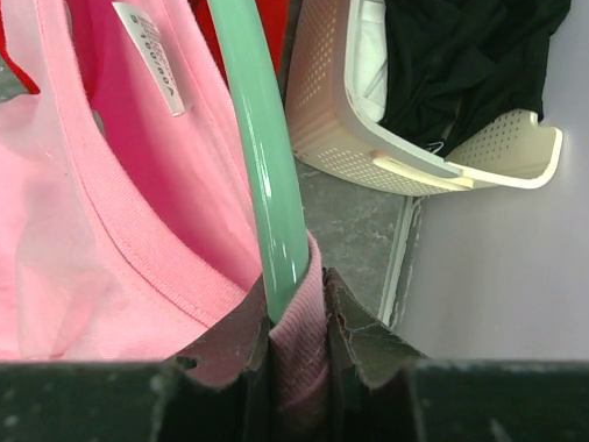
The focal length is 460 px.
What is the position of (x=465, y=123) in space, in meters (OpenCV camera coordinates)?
(0.208, -0.119, 0.549)

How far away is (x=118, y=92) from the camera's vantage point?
17.3 centimetres

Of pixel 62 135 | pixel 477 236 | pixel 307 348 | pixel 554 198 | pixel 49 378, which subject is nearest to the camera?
pixel 49 378

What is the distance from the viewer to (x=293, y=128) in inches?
20.68

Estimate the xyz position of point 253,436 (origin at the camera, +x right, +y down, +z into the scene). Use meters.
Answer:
(-0.006, 0.029, 0.061)

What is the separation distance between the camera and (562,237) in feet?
1.462

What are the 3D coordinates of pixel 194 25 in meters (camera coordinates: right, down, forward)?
(-0.029, -0.057, 0.134)

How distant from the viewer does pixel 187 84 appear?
0.140 meters

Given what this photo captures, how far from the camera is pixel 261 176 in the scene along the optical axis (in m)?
0.097

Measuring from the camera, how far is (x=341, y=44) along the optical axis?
395 millimetres

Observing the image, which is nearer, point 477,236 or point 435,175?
point 435,175

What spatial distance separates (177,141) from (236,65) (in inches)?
2.52

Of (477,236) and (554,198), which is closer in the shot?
(554,198)

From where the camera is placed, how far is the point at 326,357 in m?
0.096

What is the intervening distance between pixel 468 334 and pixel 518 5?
392 millimetres

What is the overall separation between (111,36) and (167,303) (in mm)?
100

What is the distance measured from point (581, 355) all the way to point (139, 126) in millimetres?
418

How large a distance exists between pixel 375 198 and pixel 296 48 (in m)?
0.216

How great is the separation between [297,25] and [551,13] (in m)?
0.300

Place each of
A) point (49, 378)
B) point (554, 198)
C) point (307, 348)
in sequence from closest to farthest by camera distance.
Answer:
point (49, 378)
point (307, 348)
point (554, 198)

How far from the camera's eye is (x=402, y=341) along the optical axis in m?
0.088

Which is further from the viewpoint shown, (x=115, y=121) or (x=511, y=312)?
(x=511, y=312)

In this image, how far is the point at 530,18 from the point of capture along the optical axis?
20.41 inches
